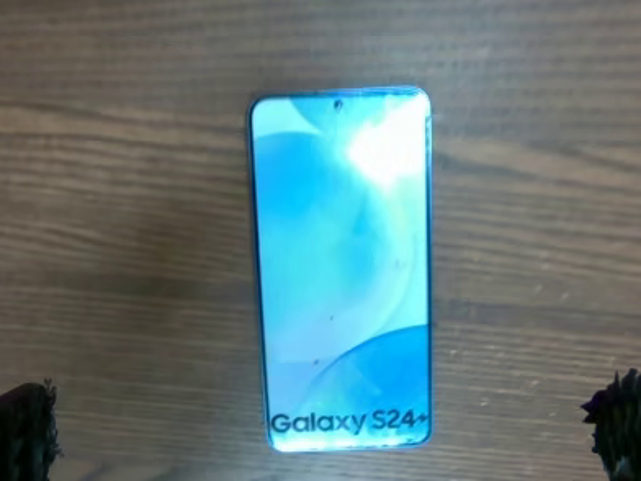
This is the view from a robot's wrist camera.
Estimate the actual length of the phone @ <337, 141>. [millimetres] Approximately 157mm.
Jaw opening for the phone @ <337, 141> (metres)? Maybe 0.08m.
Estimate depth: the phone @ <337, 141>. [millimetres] The depth is 222mm.
